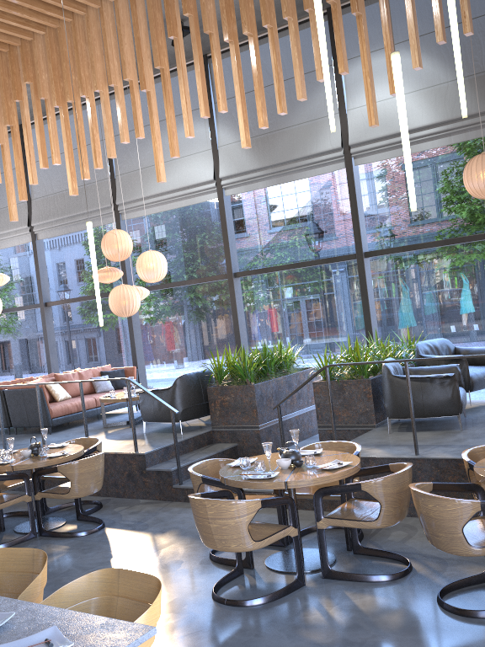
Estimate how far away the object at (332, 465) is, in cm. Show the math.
Edge pixels: (317, 468), (351, 461)
Real size ~ 26.0 cm
Size in pixels = sqrt((351 - 317)**2 + (468 - 461)**2) = 35 px
Focal length ~ 750 px
Depth = focal length * real size / size in pixels = 750 * 26.0 / 35 = 557.1 cm
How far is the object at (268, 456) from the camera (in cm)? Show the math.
Edge pixels: (267, 441), (267, 470)
Real size ~ 21.5 cm
Size in pixels = 470 - 441 = 29 px
Depth = focal length * real size / size in pixels = 750 * 21.5 / 29 = 556.0 cm
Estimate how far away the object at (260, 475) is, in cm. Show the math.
Edge pixels: (241, 475), (278, 474)
Real size ~ 27.5 cm
Size in pixels = sqrt((278 - 241)**2 + (475 - 474)**2) = 37 px
Depth = focal length * real size / size in pixels = 750 * 27.5 / 37 = 557.4 cm
